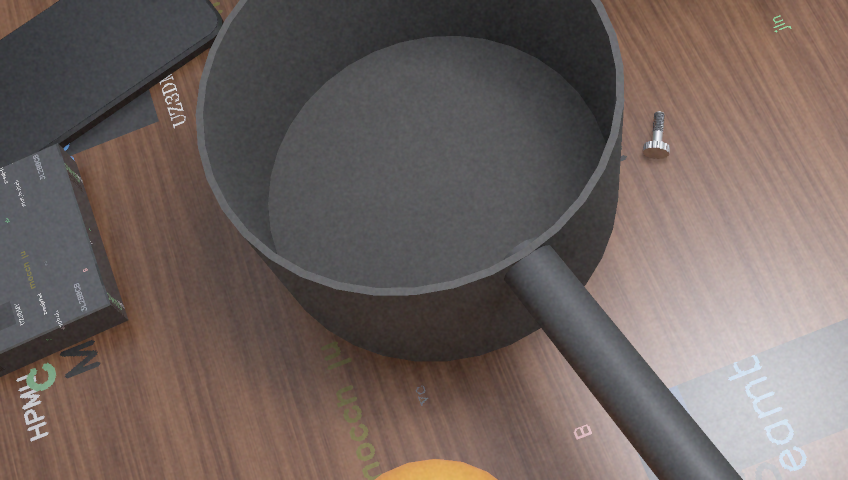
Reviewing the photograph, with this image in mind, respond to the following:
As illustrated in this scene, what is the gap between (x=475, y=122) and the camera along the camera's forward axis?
58.3cm

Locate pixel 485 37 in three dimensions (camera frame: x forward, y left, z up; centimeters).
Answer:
(59.7, -2.9, 9.7)

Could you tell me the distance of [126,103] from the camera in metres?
0.617

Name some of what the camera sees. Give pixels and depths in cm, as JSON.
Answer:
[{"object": "pot", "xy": [439, 183], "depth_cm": 57.4}]

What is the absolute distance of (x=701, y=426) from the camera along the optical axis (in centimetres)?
52.0

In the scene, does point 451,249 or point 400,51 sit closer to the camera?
point 451,249

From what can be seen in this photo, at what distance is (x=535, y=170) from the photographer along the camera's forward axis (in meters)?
0.569

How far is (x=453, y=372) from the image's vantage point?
21.41 inches

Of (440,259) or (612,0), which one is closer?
(440,259)

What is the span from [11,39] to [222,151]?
182 mm

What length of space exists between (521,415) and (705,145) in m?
0.149

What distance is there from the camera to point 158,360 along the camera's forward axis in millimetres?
566

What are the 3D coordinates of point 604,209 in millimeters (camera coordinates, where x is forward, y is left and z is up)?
(504, -73, 12)

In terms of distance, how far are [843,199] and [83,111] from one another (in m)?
0.359

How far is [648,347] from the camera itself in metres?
0.535

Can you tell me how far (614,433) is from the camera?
52.4 cm

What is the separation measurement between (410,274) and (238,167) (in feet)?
0.294

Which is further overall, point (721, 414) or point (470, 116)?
point (470, 116)
